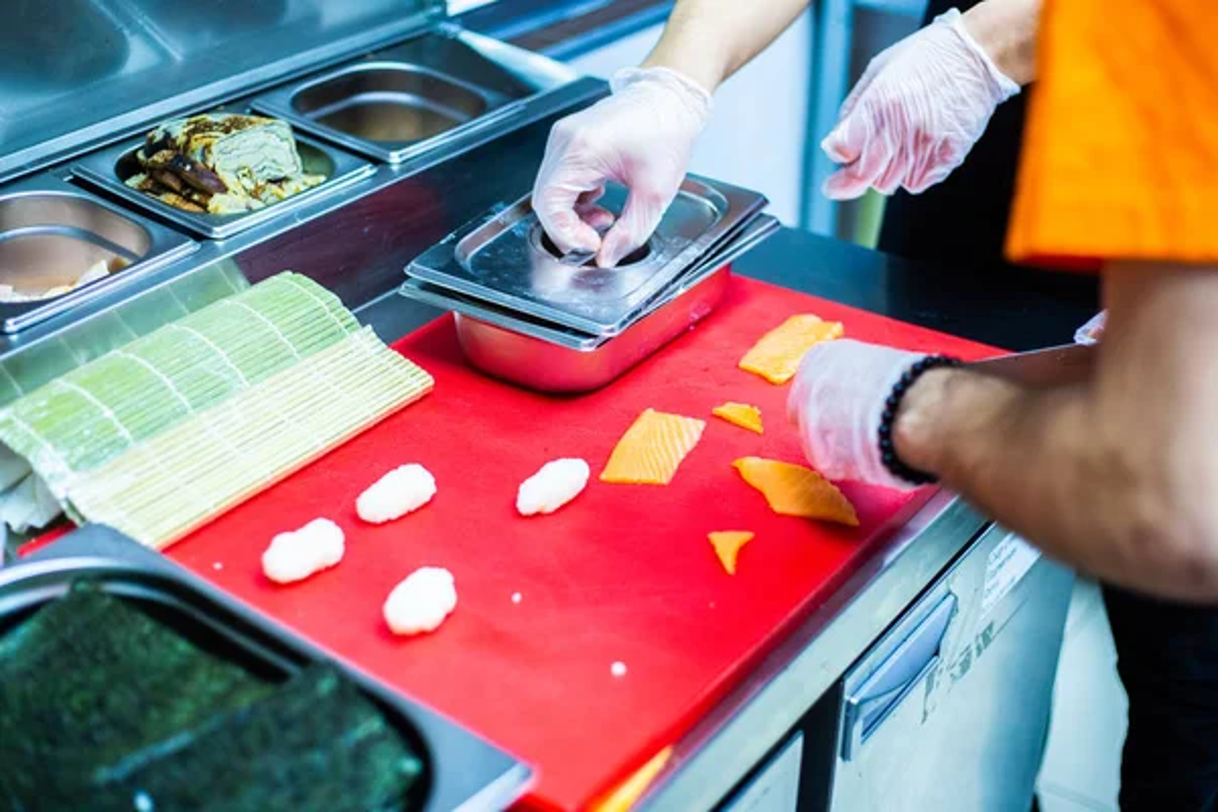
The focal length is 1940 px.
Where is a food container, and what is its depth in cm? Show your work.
Location: (581, 350)
Edge pixels: (467, 354), (776, 228)
Apparent span = √((776 - 467)² + (354 - 228)²) = 334 px
True span ≈ 21.8 cm
Depth = focal length × true span / apparent span = 1940 × 21.8 / 334 = 126.6 cm
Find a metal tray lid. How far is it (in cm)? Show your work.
Location: (583, 291)
Edge pixels: (413, 275), (762, 206)
Apparent span = √((762 - 413)² + (275 - 206)²) = 356 px
True span ≈ 23.5 cm
Depth = focal length × true span / apparent span = 1940 × 23.5 / 356 = 128.1 cm
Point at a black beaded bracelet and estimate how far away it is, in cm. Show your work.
Location: (892, 417)
Edge pixels: (894, 476), (926, 356)
Apparent span = √((926 - 894)² + (476 - 356)²) = 124 px
True span ≈ 7.0 cm
Depth = focal length × true span / apparent span = 1940 × 7.0 / 124 = 109.5 cm
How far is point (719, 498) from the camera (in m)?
1.182
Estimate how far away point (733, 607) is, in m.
1.099
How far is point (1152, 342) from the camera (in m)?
0.896
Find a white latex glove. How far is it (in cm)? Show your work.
Location: (622, 157)
Edge pixels: (557, 246), (683, 76)
Apparent span = √((683 - 557)² + (246 - 76)²) = 212 px
True span ≈ 14.0 cm
Depth = focal length × true span / apparent span = 1940 × 14.0 / 212 = 128.1 cm
